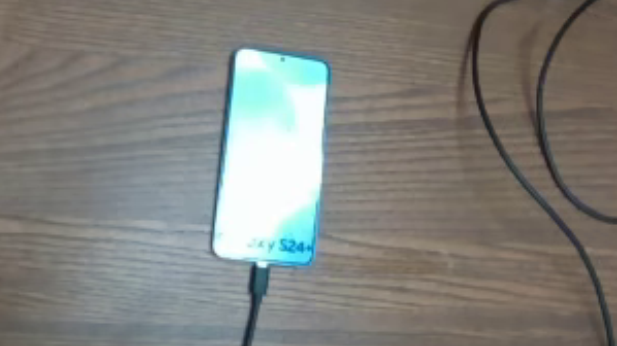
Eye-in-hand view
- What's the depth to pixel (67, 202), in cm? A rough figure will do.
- Roughly 45 cm.
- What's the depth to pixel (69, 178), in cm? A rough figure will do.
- Roughly 45 cm.
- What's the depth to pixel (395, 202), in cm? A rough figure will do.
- Roughly 53 cm.
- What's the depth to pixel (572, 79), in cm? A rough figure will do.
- Roughly 60 cm.
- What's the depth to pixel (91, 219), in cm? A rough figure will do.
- Roughly 45 cm.
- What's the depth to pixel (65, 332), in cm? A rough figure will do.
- Roughly 43 cm.
